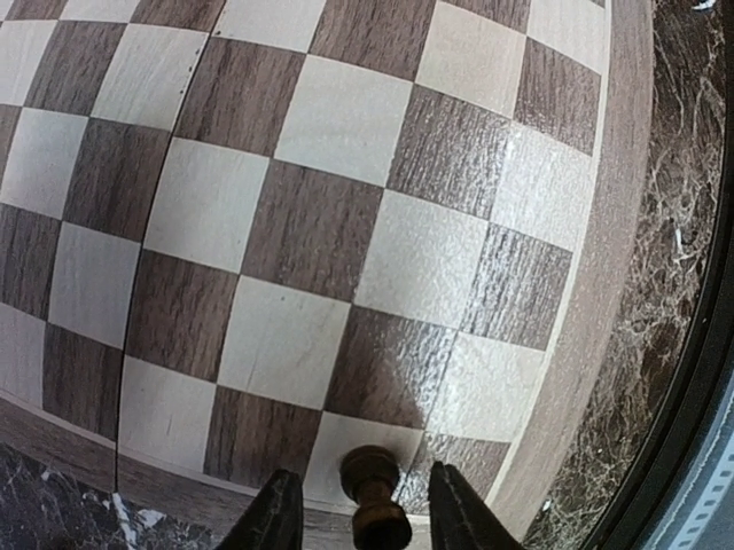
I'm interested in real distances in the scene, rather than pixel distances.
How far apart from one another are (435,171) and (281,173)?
0.130 feet

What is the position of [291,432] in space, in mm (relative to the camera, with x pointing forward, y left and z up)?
(102, 18, -43)

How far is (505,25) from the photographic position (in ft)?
0.318

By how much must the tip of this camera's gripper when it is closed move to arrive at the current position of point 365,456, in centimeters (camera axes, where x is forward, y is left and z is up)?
(1.1, 0.0, 0.3)

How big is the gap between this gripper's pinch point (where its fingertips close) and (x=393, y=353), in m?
0.036

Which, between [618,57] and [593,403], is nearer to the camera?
[618,57]

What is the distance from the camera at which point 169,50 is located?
89mm

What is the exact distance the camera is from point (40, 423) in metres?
0.094

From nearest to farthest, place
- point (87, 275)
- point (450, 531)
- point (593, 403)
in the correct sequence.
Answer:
1. point (450, 531)
2. point (87, 275)
3. point (593, 403)

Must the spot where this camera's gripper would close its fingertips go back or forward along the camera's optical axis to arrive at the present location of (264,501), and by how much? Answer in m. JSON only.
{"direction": "back", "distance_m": 0.019}

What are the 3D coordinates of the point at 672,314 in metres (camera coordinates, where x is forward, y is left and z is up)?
(0.138, -0.142, -0.017)

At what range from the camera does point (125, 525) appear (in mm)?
127

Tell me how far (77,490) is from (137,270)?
0.389 feet

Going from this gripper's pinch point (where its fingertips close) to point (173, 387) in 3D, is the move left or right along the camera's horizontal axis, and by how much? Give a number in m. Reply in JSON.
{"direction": "left", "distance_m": 0.053}

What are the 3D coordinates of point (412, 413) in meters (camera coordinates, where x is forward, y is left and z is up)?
(0.105, -0.015, -0.038)

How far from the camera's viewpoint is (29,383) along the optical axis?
0.303ft

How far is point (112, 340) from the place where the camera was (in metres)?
0.095

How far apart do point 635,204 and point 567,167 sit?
31mm

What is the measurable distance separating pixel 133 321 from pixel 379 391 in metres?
0.070

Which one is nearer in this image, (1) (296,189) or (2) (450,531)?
(2) (450,531)

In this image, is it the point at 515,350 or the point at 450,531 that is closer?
the point at 450,531

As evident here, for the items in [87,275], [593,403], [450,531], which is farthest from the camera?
[593,403]

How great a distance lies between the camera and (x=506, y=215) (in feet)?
0.334

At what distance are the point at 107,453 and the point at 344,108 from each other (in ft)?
0.406

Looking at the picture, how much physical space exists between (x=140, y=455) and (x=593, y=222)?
0.155m

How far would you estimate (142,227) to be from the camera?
0.093 metres

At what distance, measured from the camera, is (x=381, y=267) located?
0.328ft
